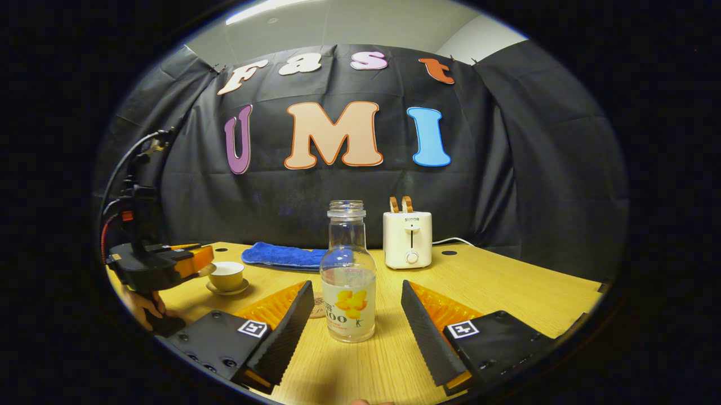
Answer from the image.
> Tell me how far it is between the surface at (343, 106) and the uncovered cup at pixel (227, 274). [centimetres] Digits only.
79.1
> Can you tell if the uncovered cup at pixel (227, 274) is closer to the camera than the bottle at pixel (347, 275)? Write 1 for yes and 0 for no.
0
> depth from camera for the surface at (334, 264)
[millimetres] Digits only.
179
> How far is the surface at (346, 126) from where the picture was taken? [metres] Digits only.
0.670
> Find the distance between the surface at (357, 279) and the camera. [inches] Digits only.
6.9
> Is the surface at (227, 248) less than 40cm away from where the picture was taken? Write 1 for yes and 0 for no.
0
